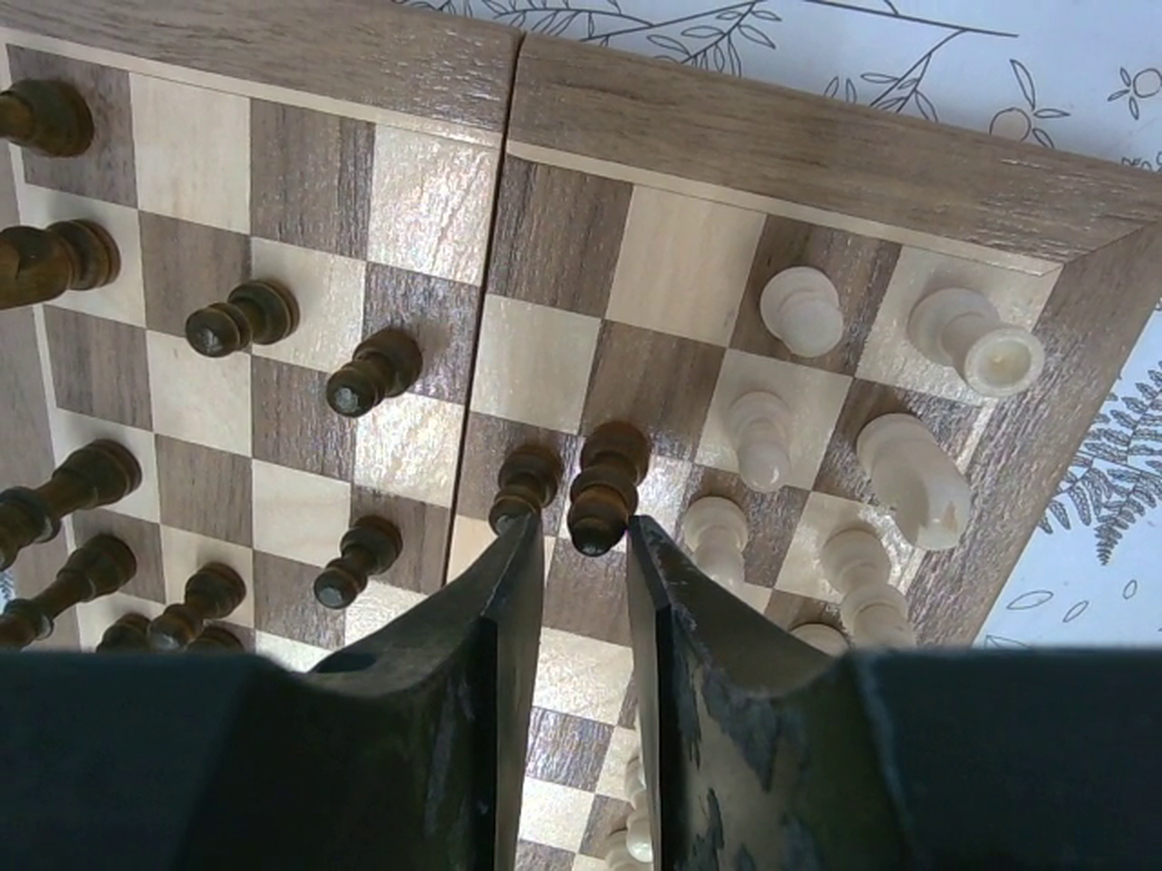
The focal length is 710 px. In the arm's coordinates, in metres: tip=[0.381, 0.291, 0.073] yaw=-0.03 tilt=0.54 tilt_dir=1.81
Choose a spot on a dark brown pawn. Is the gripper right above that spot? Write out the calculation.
Dark brown pawn: pixel (373, 543)
Where the gripper would land: (579, 535)
Error right in the picture ≈ -0.061 m
Error up in the picture ≈ -0.022 m
Picture right, in the arm's axes = (cos(yaw), sin(yaw)) = (cos(-0.03), sin(-0.03)) = (1.000, -0.030)
Picture up, in the arm's axes = (-sin(yaw), cos(yaw)) = (0.030, 1.000)
Move = error right × picture right + error up × picture up = -0.061 × (1.000, -0.030) + (-0.022) × (0.030, 1.000) = (-0.062, -0.020) m
New position = tip + move = (0.381, 0.291) + (-0.062, -0.020) = (0.319, 0.271) m
Length of the move = √((-0.062)² + (-0.020)²) = 0.065 m
Lined up (within 0.02 m)? 0.065 ≥ 0.02, so no
